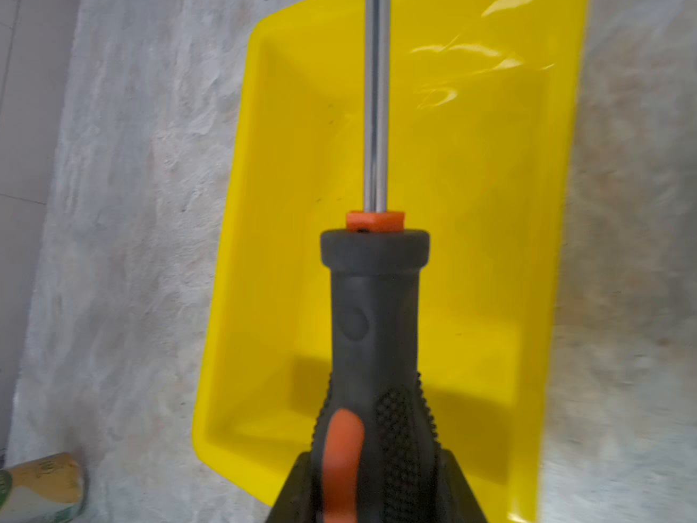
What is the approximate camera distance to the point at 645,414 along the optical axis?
159 mm

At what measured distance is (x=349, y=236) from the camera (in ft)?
0.233

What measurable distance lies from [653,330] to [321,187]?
0.704 feet

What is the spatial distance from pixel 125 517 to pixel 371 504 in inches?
16.37

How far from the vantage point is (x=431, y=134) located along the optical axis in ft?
0.744

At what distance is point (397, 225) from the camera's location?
0.253 ft

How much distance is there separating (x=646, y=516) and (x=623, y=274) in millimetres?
106

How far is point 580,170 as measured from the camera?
0.599 feet

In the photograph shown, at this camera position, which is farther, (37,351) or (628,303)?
(37,351)

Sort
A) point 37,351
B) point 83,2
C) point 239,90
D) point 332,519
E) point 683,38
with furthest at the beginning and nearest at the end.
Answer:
point 83,2 → point 37,351 → point 239,90 → point 683,38 → point 332,519

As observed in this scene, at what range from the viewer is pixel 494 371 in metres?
0.197

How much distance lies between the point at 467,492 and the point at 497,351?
145mm

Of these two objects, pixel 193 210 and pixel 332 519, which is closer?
pixel 332 519

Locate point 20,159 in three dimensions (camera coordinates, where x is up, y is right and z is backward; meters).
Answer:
(0.140, -0.468, -0.564)

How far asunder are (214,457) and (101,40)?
54.9 cm

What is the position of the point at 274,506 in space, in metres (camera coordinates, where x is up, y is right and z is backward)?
(-0.042, -0.013, -0.068)

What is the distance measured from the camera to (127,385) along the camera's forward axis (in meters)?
0.391

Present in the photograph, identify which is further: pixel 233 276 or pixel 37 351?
pixel 37 351

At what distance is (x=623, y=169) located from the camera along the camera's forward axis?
0.564 ft

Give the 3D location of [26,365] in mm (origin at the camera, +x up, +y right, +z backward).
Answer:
(-126, -420, -518)

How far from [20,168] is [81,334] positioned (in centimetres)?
28.3

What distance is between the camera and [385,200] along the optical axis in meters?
0.080

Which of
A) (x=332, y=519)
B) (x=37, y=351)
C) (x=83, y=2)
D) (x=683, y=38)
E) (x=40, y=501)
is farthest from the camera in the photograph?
(x=83, y=2)
